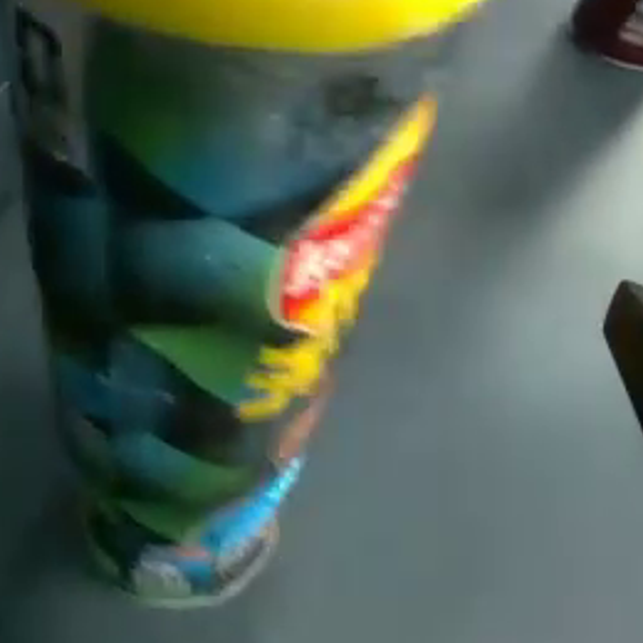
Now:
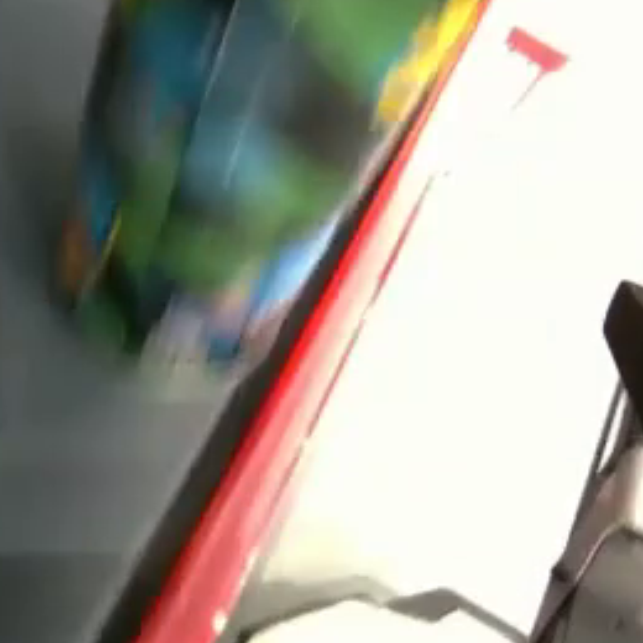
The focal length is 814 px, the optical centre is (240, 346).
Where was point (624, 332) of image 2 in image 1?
on the gripper
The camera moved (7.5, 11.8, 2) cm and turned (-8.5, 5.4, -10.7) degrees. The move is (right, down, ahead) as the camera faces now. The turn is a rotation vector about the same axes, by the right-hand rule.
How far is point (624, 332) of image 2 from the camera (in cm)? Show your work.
Same point in image 1: it moves with the camera, so can't triangulate
Depth by eye ≈ 12.3 cm
